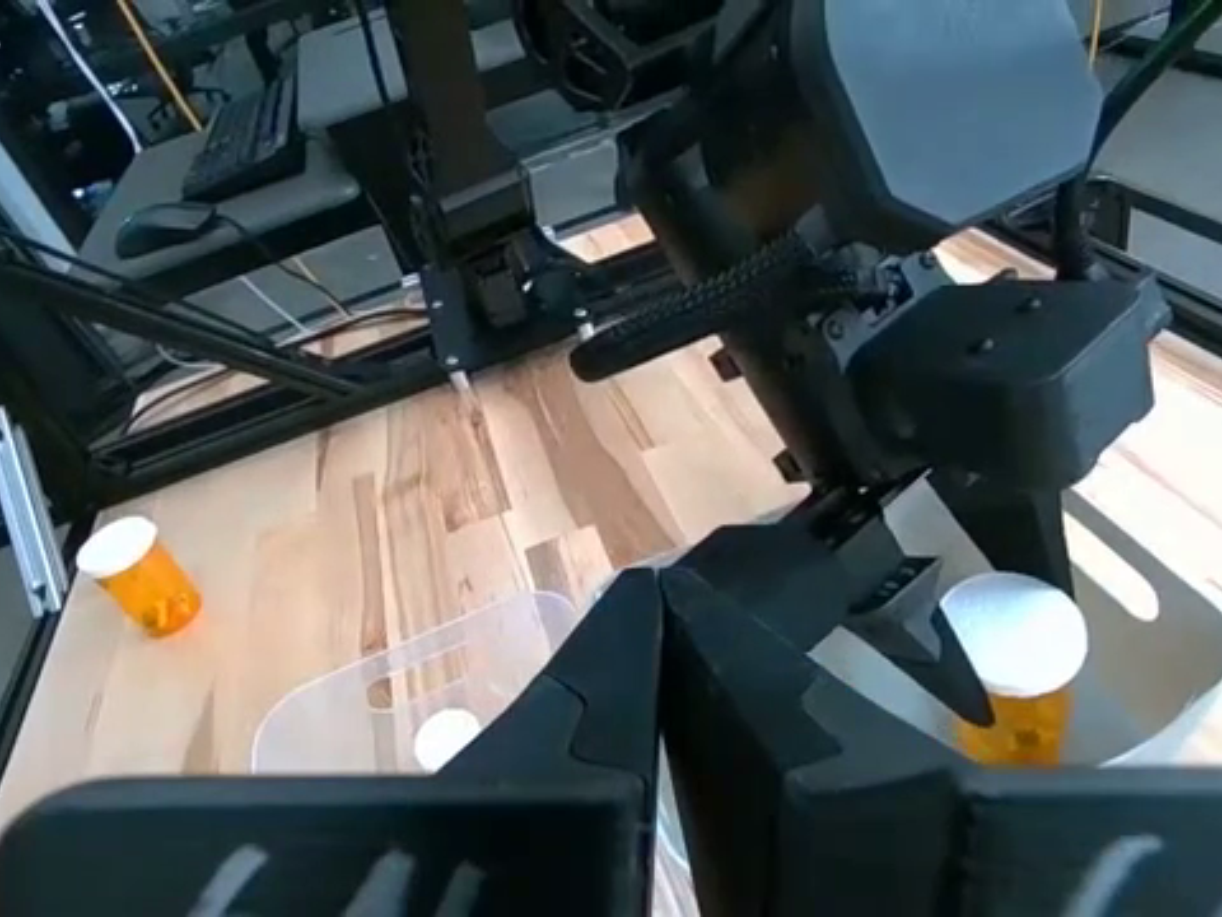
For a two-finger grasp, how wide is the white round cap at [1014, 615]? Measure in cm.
I'd estimate 3.9 centimetres.

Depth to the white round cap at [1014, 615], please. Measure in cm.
The white round cap at [1014, 615] sits about 26.3 centimetres away.

